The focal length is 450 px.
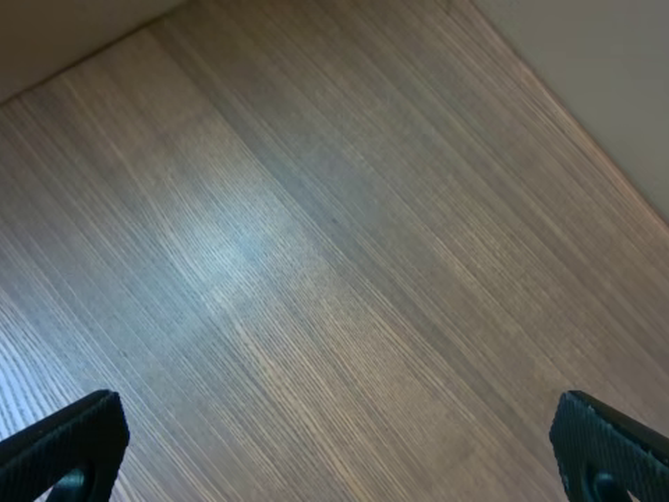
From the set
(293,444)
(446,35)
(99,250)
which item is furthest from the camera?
(446,35)

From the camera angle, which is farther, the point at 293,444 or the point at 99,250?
the point at 99,250

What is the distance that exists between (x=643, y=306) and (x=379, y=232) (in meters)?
0.251

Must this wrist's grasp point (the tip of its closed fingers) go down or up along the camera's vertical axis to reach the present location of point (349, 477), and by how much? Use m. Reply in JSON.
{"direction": "down", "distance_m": 0.142}

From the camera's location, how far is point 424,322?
38.2 cm

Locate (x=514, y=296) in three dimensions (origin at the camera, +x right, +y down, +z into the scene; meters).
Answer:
(0.159, 0.040, 0.394)

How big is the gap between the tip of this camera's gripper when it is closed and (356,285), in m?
0.290

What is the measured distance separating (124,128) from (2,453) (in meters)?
0.386

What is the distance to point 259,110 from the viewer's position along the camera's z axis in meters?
0.415

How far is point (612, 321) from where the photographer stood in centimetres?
39.6

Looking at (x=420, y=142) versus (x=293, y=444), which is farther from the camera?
(x=420, y=142)

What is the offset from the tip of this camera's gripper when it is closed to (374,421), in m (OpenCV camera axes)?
(0.031, 0.103, 0.265)

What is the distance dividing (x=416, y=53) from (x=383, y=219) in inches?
6.92

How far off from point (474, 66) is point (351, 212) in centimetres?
20.0

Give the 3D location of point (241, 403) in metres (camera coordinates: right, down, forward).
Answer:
(-0.072, 0.120, 0.356)

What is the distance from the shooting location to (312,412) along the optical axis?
0.359 m

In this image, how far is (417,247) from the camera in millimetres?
397

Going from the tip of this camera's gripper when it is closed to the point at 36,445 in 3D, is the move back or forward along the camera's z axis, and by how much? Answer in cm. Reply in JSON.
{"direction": "back", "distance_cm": 2.5}

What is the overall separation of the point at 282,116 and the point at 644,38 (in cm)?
30.1

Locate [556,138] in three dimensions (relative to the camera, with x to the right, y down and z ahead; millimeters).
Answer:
(217, -109, 434)

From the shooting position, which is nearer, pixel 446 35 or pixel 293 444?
pixel 293 444

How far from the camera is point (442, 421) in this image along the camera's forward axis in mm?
365

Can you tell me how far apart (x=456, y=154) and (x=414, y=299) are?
0.144m

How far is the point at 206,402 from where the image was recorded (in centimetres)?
35.4

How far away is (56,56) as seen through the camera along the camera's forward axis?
393 millimetres

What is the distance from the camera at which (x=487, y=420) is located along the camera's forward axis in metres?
0.368

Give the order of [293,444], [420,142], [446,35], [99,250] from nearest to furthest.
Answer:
[293,444] → [99,250] → [420,142] → [446,35]
